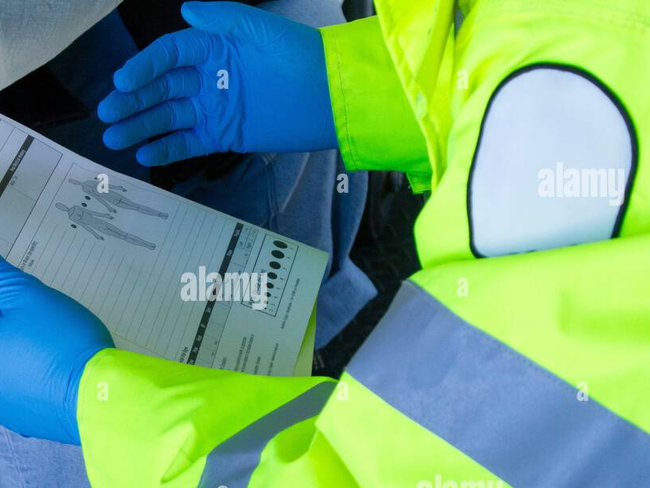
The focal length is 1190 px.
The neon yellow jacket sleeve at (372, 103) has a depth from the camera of 80 cm.
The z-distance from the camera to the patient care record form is 74 cm.
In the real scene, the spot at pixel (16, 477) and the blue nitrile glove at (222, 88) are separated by 31 cm, point to point.
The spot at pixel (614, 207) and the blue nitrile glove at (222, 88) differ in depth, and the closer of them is the spot at pixel (614, 207).
